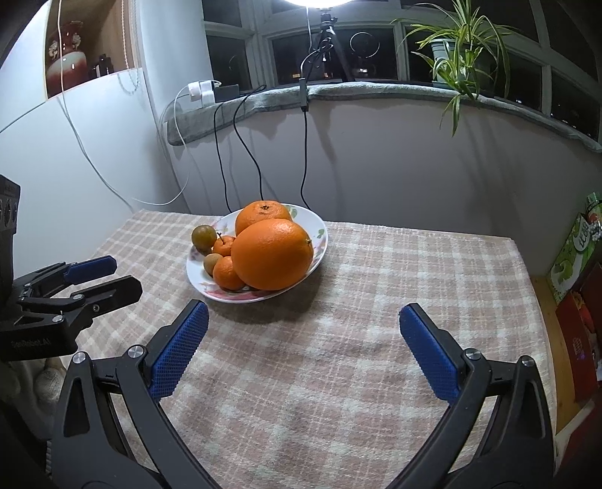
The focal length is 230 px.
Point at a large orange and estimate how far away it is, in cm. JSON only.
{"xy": [272, 253], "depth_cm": 18.6}
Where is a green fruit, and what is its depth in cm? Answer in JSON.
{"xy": [203, 235], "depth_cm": 27.3}
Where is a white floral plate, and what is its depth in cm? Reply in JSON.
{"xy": [308, 219], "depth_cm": 30.6}
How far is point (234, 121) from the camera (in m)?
0.456
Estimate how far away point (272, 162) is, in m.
0.506
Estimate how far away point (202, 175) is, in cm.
59.1
